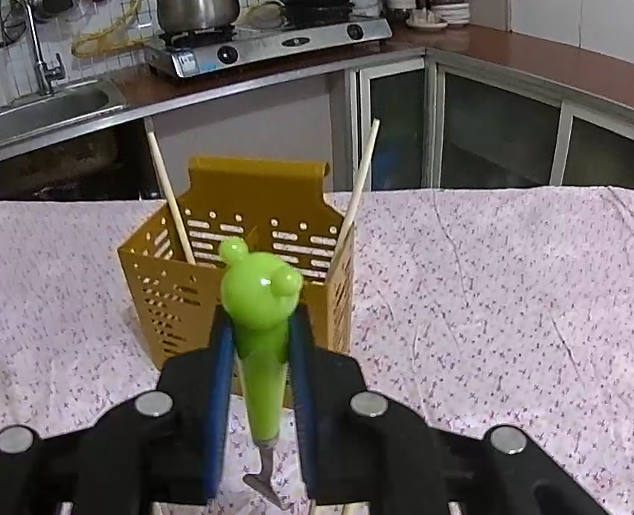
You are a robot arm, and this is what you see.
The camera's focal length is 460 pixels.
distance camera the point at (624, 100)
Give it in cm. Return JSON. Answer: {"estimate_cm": 88.5}
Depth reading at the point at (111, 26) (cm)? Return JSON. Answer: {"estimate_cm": 127.0}
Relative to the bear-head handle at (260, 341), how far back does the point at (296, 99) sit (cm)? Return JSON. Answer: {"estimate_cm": 114.5}
